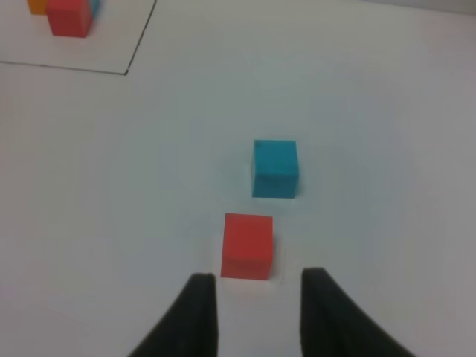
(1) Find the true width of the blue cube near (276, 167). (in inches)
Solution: 1.7 in
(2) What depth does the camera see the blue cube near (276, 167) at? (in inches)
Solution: 16.2 in
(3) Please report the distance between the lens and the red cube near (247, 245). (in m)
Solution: 0.362 m
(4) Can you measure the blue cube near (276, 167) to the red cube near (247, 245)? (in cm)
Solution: 8.4 cm
